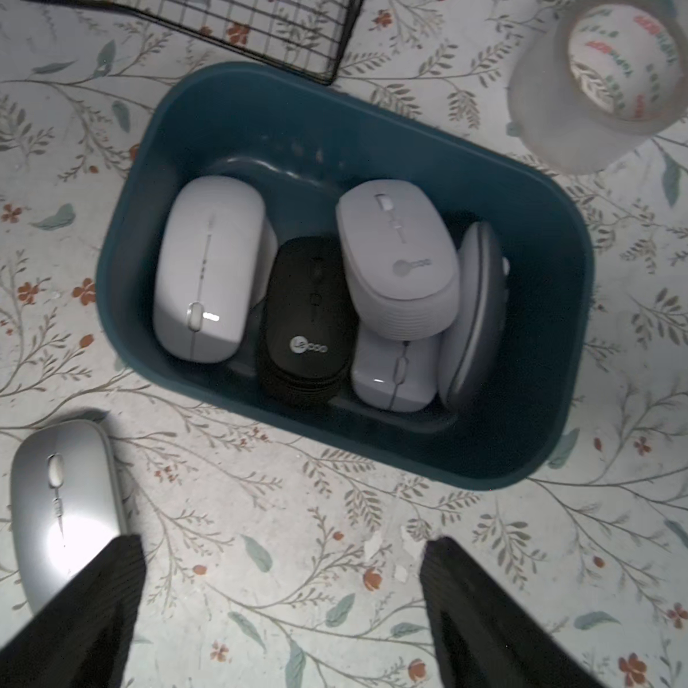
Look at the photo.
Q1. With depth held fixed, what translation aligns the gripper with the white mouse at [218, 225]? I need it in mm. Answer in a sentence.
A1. Translate 42 millimetres to the left and 42 millimetres up.

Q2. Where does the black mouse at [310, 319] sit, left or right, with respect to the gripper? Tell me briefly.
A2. right

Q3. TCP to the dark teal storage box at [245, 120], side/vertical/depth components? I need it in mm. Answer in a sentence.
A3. The fingertips need to go 28 millimetres to the left, 93 millimetres up and 196 millimetres forward.

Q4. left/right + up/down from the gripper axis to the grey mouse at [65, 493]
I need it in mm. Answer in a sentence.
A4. To line the gripper up with the grey mouse at [65, 493] in its own frame, it should move 123 millimetres to the left and 77 millimetres down.

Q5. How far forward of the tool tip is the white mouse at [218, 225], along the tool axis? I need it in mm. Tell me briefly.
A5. Approx. 163 millimetres.

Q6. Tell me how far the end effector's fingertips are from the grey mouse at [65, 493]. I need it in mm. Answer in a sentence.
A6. It measures 170 millimetres.

